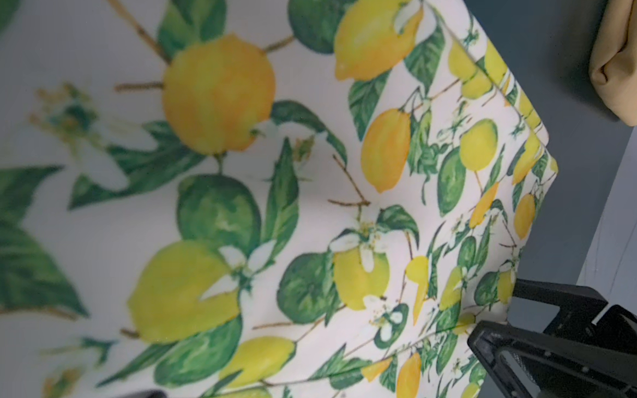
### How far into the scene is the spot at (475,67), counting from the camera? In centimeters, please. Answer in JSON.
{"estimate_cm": 14.2}

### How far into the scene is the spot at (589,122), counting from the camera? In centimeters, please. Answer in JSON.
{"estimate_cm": 30.4}

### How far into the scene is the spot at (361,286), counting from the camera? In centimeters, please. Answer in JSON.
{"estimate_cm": 12.9}

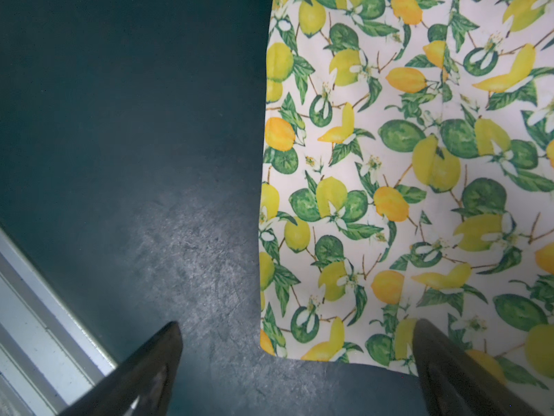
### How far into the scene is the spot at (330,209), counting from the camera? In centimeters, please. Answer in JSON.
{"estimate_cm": 15.8}

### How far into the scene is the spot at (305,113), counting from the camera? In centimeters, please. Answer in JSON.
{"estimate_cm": 16.0}

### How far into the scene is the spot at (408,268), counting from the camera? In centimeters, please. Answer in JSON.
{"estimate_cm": 14.9}

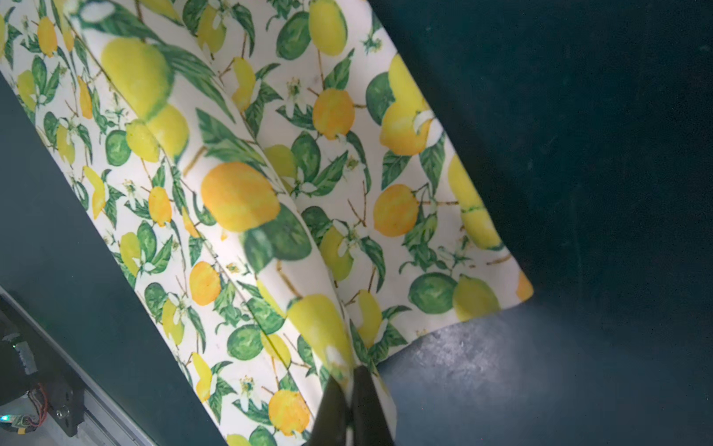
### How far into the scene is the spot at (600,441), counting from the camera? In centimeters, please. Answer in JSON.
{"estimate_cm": 12.4}

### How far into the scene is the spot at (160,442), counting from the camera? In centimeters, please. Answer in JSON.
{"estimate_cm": 26.3}

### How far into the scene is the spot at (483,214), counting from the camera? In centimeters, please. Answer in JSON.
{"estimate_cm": 12.5}

